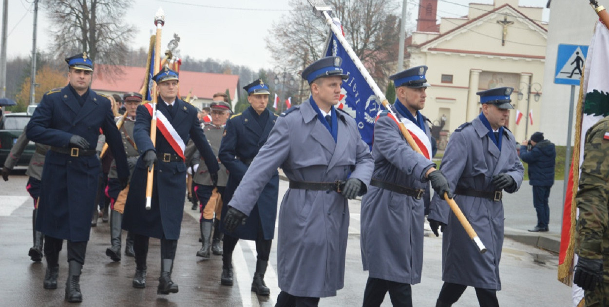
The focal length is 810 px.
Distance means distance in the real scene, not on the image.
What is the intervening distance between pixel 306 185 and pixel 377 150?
3.57ft

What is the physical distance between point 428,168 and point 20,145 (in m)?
4.97

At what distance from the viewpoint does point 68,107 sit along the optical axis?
24.3 ft

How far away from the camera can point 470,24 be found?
68688mm

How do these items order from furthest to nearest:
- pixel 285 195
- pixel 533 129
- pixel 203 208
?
1. pixel 533 129
2. pixel 203 208
3. pixel 285 195

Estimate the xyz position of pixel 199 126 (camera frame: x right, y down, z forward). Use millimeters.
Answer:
(-1067, -275, 8234)

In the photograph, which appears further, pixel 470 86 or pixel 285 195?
pixel 470 86

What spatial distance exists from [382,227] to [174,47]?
493cm

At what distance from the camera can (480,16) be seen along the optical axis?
6894 centimetres

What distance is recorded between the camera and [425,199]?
7.13 metres

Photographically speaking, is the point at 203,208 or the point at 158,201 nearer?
the point at 158,201

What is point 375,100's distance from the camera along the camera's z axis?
7.46 meters

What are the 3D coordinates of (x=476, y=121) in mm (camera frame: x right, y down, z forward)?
(1427, -269, 6715)

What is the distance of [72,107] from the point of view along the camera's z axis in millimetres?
7418

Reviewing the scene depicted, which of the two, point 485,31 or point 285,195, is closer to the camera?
point 285,195

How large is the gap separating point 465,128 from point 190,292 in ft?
10.2

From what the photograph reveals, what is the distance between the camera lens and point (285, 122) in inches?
218

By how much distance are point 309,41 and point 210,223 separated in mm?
41467

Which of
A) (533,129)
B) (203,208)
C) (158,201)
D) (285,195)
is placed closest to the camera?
(285,195)

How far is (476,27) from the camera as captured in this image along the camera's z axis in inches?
2714

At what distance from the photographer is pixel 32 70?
44.4 metres

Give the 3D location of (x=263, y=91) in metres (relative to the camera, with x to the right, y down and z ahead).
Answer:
(-0.43, -0.66, 8.57)

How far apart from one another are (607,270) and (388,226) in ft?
6.96
